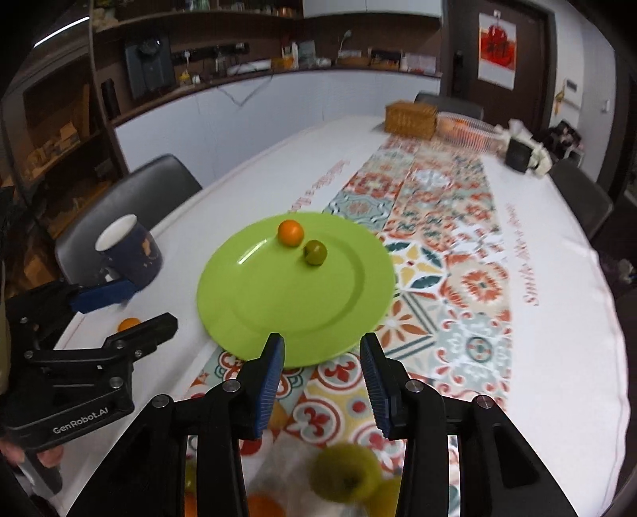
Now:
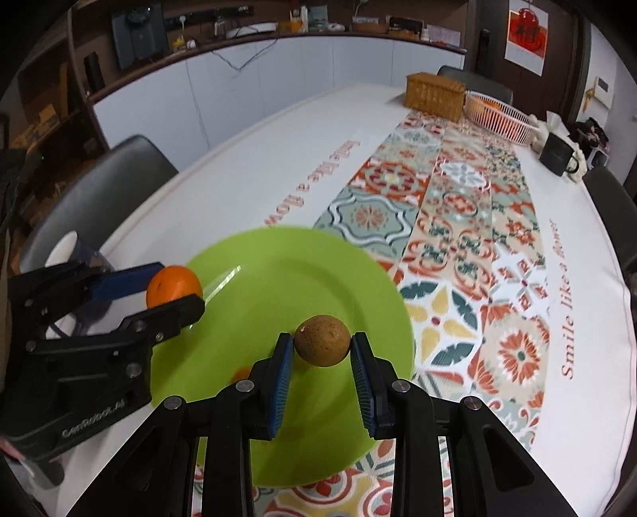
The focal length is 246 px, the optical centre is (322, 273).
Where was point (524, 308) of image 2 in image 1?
[481, 257]
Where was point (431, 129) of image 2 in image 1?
[407, 148]
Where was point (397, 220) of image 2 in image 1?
[378, 209]
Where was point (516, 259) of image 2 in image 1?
[473, 228]
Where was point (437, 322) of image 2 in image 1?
[411, 264]
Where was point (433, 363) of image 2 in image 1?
[411, 287]
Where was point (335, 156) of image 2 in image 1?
[331, 172]
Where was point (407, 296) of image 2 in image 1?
[388, 250]
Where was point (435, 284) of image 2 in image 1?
[408, 243]
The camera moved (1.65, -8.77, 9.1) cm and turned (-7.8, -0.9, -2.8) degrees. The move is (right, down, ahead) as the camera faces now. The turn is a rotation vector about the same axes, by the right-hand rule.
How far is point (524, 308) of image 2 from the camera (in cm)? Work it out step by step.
Same point in image 1: (481, 257)
Lens distortion: too large to triangulate
Depth by eye ≈ 19.0 cm
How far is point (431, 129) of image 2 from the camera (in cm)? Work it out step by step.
Same point in image 1: (407, 148)
Lens distortion: too large to triangulate
Depth by eye ≈ 43.3 cm
